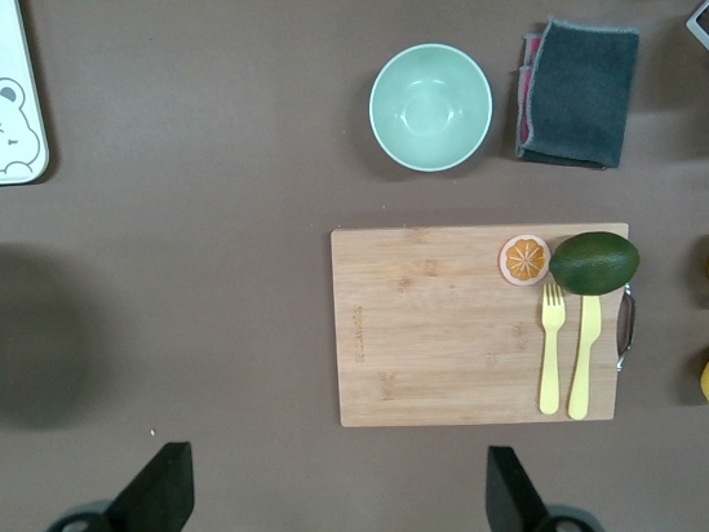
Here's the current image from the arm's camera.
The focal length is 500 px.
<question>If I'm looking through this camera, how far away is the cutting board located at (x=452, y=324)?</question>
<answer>56.6 cm</answer>
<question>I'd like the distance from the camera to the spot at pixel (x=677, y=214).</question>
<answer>54.2 cm</answer>
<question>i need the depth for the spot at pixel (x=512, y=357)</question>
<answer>57.0 cm</answer>
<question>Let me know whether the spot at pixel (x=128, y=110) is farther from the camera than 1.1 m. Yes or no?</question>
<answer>no</answer>
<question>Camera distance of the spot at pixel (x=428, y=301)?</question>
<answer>56.3 cm</answer>
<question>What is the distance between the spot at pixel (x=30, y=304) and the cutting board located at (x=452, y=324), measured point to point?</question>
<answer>50.1 cm</answer>
